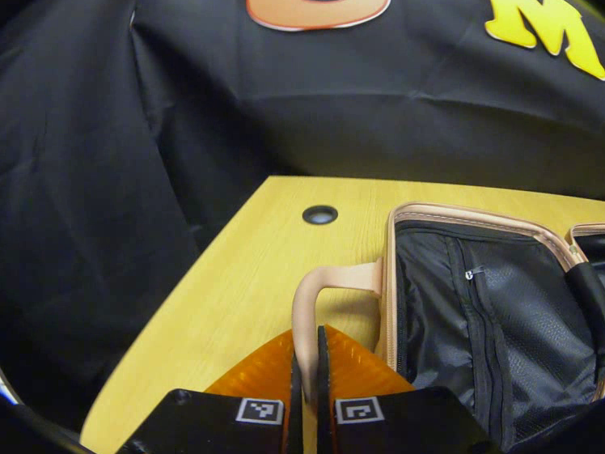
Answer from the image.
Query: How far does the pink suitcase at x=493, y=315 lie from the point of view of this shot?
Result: 13.7 centimetres.
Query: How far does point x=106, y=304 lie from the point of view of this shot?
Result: 41.2 centimetres.
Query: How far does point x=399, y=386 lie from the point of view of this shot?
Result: 7.3 centimetres.
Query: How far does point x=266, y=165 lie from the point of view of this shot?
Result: 48.4 centimetres.
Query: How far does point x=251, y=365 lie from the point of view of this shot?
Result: 9.3 centimetres.
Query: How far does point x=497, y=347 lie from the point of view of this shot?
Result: 11.6 centimetres.
